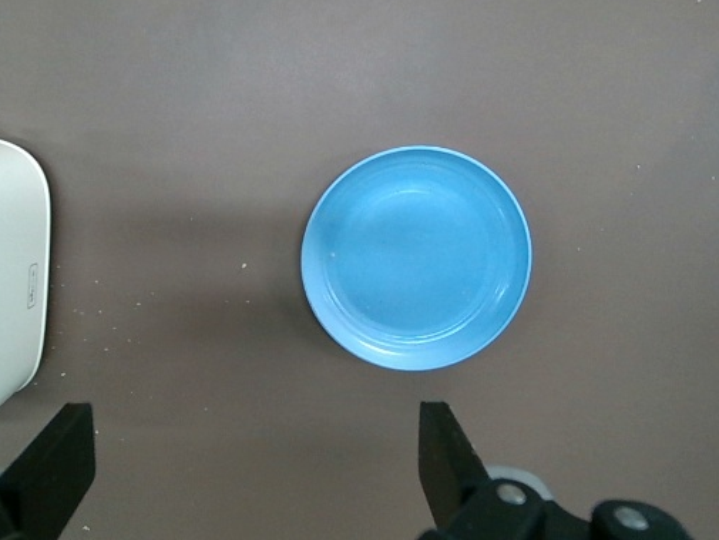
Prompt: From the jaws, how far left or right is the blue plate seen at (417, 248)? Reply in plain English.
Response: The left/right gap between the gripper fingers and the blue plate measures 12.1 cm to the right.

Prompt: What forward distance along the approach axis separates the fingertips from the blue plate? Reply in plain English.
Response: The fingertips would draw level with the blue plate after a forward move of 33.1 cm.

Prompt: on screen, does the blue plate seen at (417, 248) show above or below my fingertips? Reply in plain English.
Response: The blue plate seen at (417, 248) appears above the fingertips in the image.

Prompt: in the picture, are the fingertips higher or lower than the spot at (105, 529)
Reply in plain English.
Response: In the picture, the fingertips appear higher than the spot at (105, 529).

